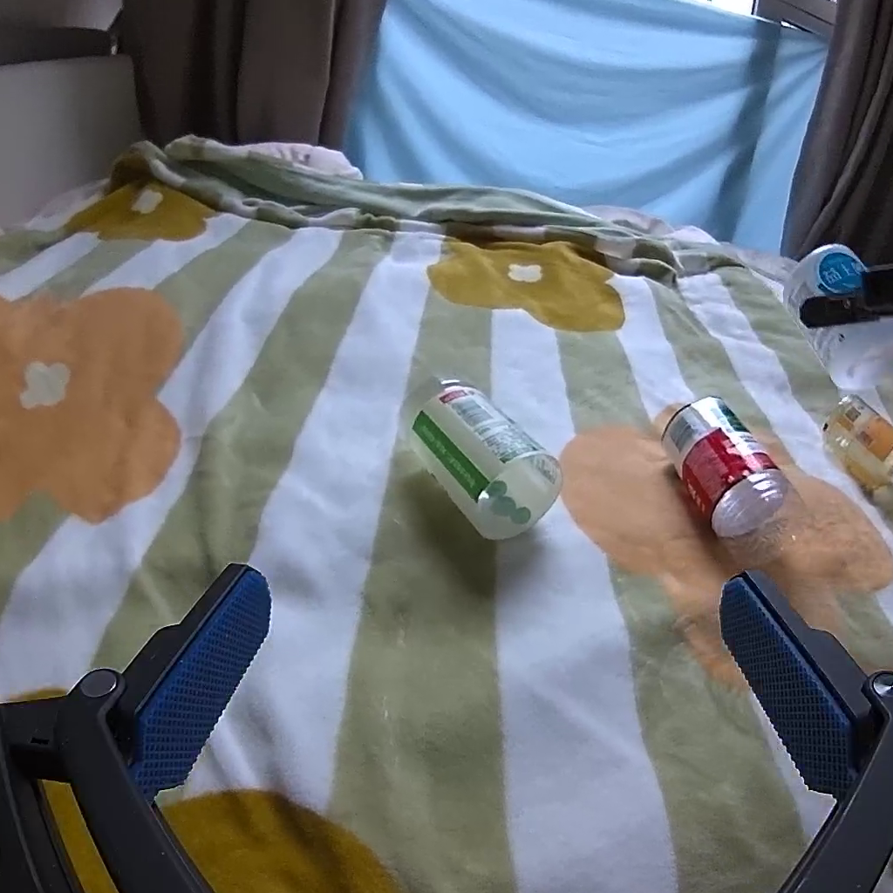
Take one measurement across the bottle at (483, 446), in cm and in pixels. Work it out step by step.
Physical span ~ 6.0 cm
Endpoints: (444, 489), (510, 419)
Span in the image = sqrt((510 - 444)**2 + (489 - 419)**2) = 96 px
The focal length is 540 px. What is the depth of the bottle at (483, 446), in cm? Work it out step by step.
Distance = focal length * physical span / span in the image = 540 * 6.0 / 96 = 33.8 cm
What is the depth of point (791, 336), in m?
0.63
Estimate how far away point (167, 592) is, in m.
0.26
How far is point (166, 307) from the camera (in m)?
0.47
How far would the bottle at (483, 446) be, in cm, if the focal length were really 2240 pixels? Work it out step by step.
Distance = focal length * physical span / span in the image = 2240 * 6.0 / 96 = 140.0 cm
